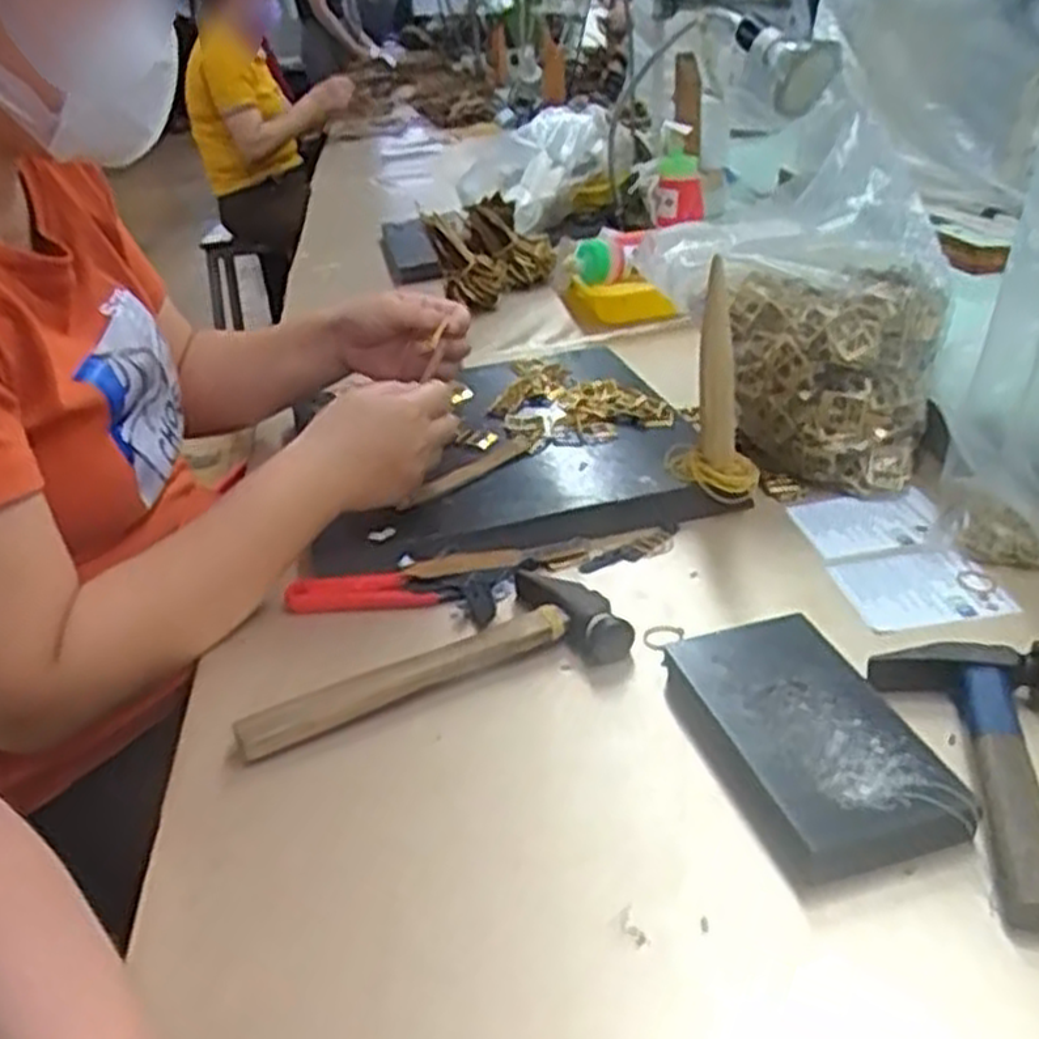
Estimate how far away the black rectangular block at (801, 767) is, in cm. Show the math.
Edge pixels: (737, 625), (901, 862)
True span ≈ 13.7 cm
Span in pixels = √((901 - 737)² + (862 - 625)²) = 288 px
Focal length ≈ 990 px
Distance = focal length · true span / span in pixels = 990 · 13.7 / 288 = 47.1 cm
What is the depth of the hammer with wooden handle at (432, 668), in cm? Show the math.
Edge pixels: (232, 731), (629, 622)
True span ≈ 23.4 cm
Span in pixels = √((629 - 232)² + (731 - 622)²) = 412 px
Distance = focal length · true span / span in pixels = 990 · 23.4 / 412 = 56.2 cm
